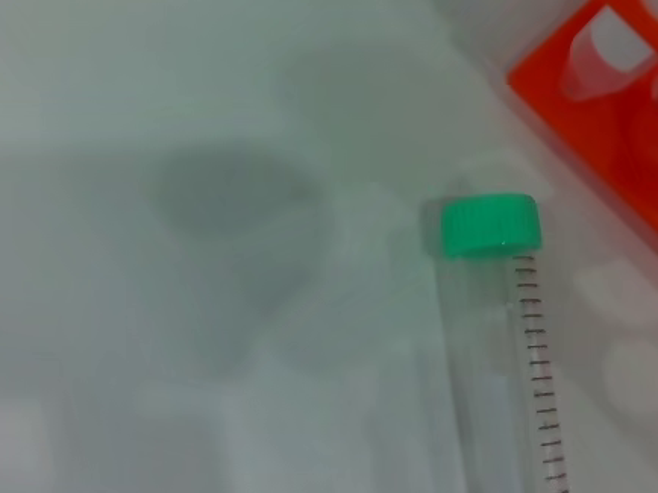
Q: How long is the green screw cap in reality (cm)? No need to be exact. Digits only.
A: 2
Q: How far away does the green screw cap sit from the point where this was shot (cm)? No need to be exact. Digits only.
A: 19
